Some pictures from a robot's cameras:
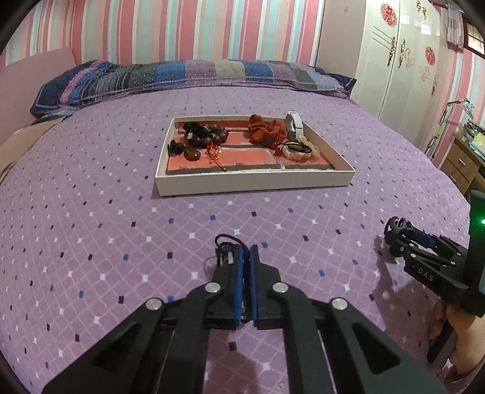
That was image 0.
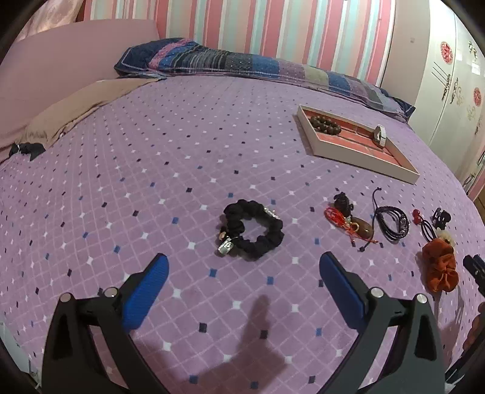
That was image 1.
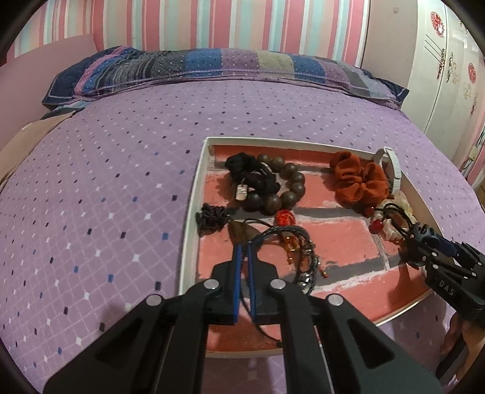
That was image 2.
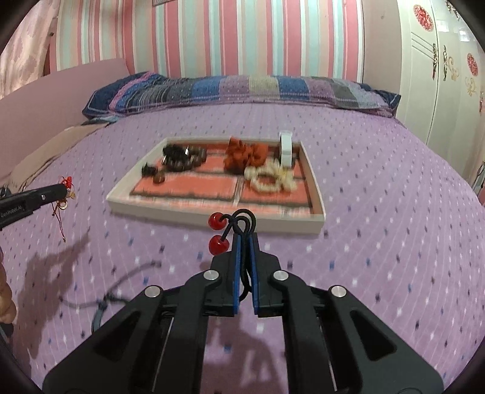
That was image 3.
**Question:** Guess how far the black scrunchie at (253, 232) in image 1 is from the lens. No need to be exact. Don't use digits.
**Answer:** twenty centimetres

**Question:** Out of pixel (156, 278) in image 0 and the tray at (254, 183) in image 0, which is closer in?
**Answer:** pixel (156, 278) in image 0

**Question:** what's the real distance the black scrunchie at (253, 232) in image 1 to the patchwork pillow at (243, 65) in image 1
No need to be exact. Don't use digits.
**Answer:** one hundred nine centimetres

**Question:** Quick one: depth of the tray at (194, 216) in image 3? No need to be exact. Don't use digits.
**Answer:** twenty-four centimetres

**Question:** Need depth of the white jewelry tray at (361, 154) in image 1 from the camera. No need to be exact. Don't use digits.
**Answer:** thirty-two centimetres

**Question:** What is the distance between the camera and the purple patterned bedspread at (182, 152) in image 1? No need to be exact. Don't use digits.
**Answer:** thirty centimetres

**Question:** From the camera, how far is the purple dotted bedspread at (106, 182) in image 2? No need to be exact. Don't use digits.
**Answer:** twenty-two centimetres

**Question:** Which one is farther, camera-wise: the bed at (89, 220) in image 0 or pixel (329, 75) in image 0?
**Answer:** pixel (329, 75) in image 0

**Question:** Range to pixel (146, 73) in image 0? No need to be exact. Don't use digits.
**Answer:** seventy-nine centimetres

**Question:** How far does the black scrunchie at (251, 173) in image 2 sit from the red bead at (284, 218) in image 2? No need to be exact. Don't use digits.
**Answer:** six centimetres

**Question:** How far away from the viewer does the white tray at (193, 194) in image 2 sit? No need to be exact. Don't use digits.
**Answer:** seventeen centimetres

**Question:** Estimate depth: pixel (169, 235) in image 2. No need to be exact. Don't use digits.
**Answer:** eighteen centimetres

